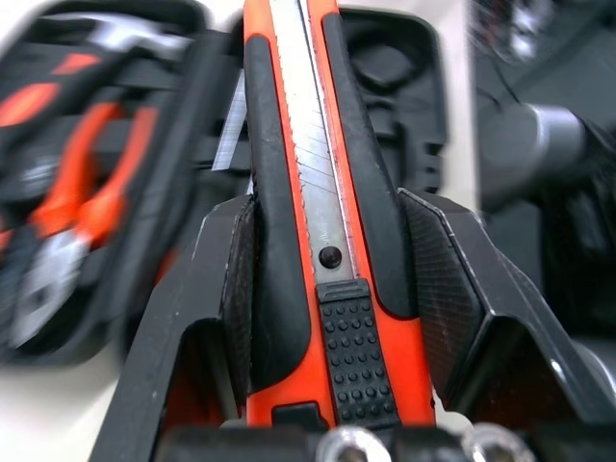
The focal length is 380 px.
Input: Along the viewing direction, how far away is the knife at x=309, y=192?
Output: ~9.0 centimetres.
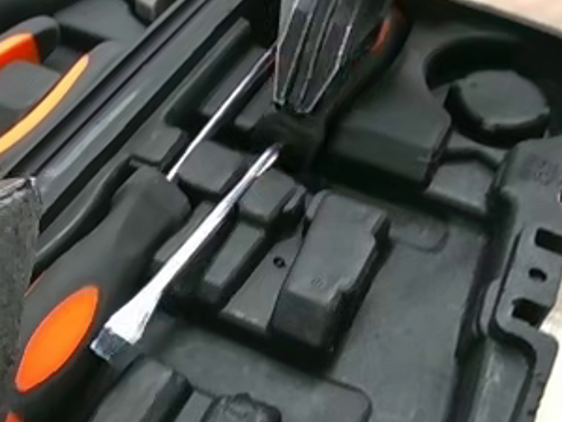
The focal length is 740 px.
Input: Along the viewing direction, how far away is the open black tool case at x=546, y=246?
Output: ~21.7 centimetres.
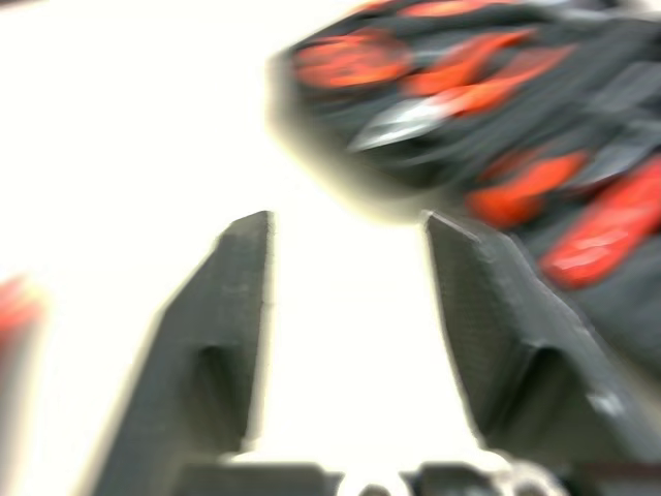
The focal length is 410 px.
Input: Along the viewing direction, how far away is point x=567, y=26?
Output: ~27.6 centimetres.
